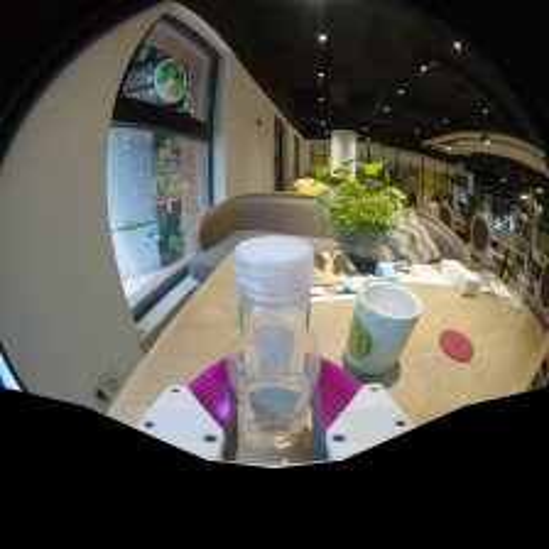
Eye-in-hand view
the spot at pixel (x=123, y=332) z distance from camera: 0.7 metres.
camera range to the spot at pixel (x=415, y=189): 5.0 metres.
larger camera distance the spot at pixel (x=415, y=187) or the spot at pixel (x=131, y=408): The spot at pixel (x=415, y=187).
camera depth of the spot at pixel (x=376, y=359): 0.2 metres.
